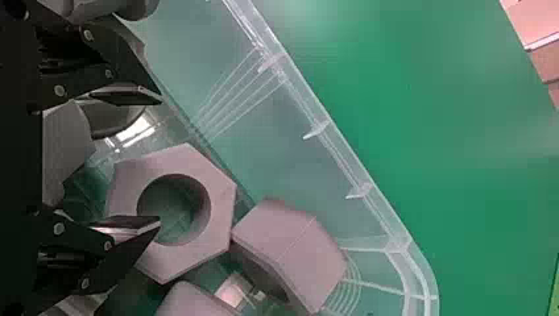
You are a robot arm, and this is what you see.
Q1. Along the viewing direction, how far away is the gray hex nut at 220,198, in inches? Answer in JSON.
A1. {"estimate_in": 8.4}

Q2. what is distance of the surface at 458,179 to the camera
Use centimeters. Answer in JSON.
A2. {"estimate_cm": 48.5}

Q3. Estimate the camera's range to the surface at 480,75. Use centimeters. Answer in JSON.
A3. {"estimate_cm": 60.1}

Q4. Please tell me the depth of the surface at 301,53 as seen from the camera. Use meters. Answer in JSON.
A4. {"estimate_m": 0.371}

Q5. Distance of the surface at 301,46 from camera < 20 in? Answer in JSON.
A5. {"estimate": true}

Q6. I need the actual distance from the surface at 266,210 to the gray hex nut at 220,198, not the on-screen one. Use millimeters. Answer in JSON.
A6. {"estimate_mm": 38}

